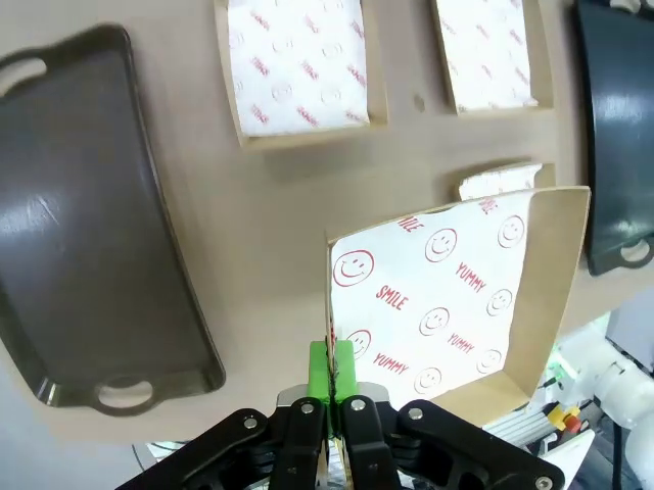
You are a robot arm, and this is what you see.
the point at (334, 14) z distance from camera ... 11.5 in
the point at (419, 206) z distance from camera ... 14.7 in
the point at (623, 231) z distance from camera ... 16.9 in
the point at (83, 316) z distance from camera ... 13.8 in
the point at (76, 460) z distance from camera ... 60.8 in
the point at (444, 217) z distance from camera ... 5.8 in
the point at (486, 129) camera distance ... 13.9 in
